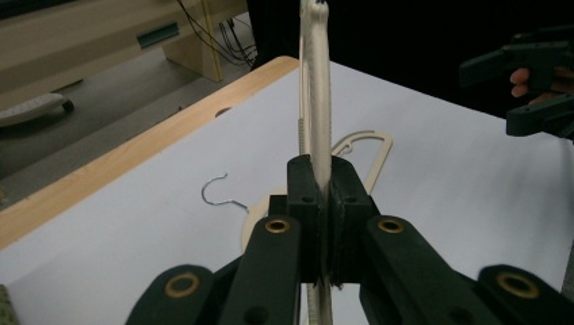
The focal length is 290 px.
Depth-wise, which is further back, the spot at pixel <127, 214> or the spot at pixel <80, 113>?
spot at pixel <80, 113>
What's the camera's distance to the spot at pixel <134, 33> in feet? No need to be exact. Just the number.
4
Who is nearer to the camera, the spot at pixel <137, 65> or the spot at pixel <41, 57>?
spot at pixel <41, 57>
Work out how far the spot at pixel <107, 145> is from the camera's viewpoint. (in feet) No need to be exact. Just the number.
5
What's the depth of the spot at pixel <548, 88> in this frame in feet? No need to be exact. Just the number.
1
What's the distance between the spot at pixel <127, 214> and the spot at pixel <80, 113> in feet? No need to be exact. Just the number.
5
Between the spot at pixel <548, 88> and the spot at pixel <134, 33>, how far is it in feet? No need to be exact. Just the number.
5
